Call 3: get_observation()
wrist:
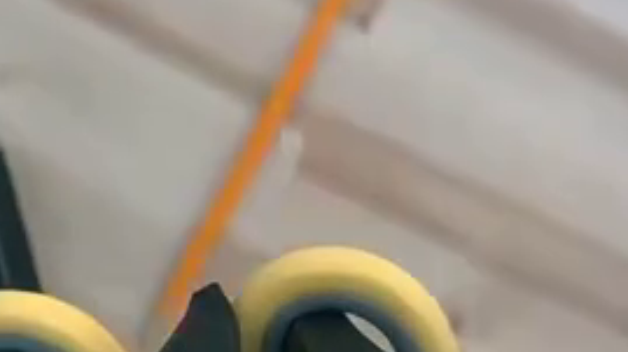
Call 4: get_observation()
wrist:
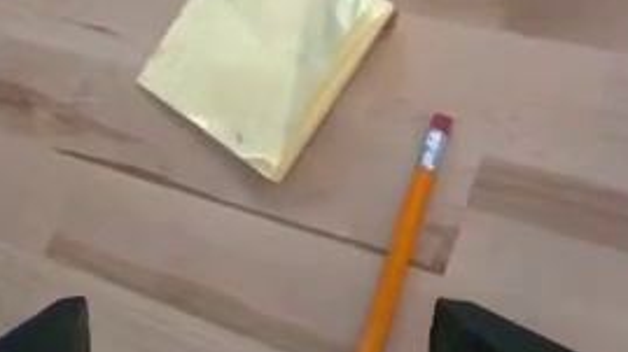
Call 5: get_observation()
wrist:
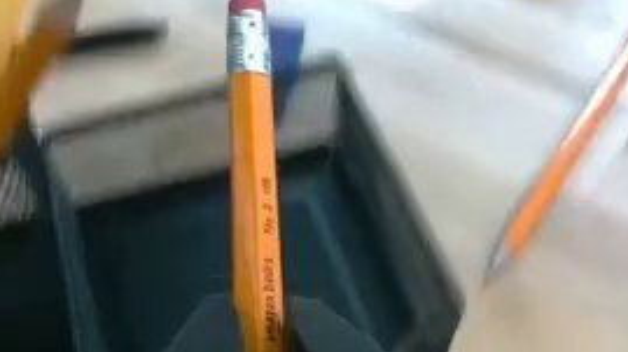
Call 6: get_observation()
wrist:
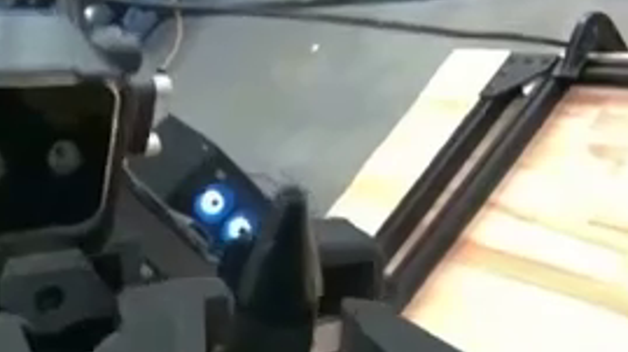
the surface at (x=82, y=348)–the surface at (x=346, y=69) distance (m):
2.802
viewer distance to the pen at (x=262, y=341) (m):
0.093
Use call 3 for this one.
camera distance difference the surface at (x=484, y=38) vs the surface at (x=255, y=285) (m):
0.184
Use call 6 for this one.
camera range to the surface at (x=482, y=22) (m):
2.610
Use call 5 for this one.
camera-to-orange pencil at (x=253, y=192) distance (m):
0.113
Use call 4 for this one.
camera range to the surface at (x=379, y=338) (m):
0.262
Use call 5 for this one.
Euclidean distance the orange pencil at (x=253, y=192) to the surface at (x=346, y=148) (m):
0.175
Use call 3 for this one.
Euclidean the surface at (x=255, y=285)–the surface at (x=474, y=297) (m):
0.178
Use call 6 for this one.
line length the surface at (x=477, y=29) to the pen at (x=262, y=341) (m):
2.617
